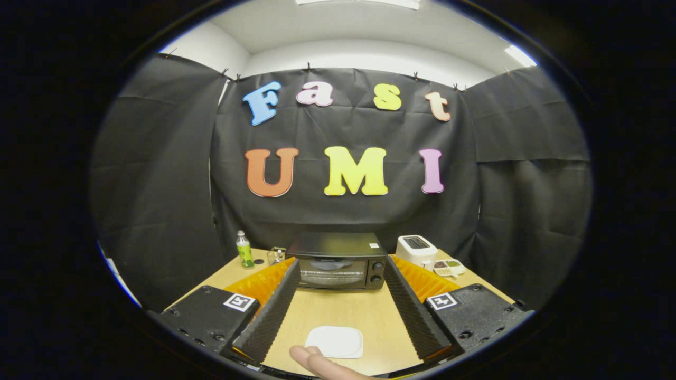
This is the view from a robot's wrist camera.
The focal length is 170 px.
Input: Do you have the green bottle in sight?
Output: yes
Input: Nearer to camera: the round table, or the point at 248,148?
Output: not in the image
Input: Find a wooden table and give the pixel.
Output: 343,314
Input: Give the pixel coordinates of the black toaster oven.
Output: 338,263
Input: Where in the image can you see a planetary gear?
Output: not in the image
Input: Is the point at 209,228 or is the point at 320,303 the farther one from the camera?
Output: the point at 209,228
